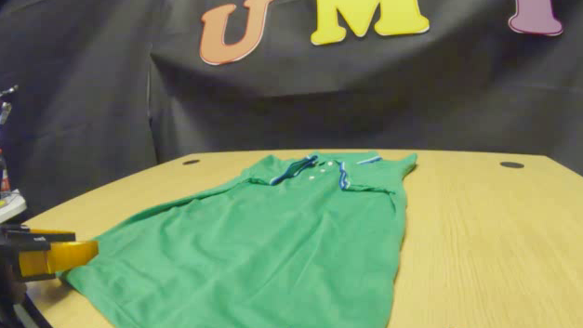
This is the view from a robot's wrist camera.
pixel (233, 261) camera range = 284 mm
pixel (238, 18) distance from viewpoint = 947 mm
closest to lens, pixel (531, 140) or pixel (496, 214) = pixel (496, 214)
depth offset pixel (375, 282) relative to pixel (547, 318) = 92 mm
